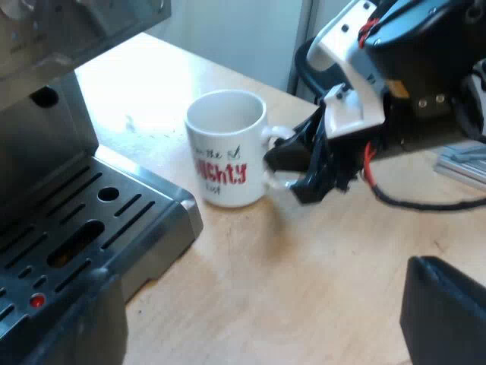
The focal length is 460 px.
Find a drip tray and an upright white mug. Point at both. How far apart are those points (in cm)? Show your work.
Drip tray: pixel (76, 228), depth ≈ 39.1 cm
Upright white mug: pixel (226, 152), depth ≈ 42.6 cm
Gap in the image plane ≈ 14.2 cm
Depth gap = 42.6 - 39.1 = 3.5 cm
Straight-line distance = sqrt(gap in the image plane^2 + depth gap^2) = sqrt(14.2^2 + 3.5^2) = 14.6 cm
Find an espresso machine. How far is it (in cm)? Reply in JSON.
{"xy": [45, 152], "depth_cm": 41.2}
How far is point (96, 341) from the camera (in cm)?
9.9
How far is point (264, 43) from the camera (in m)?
1.44
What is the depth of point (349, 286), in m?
0.45
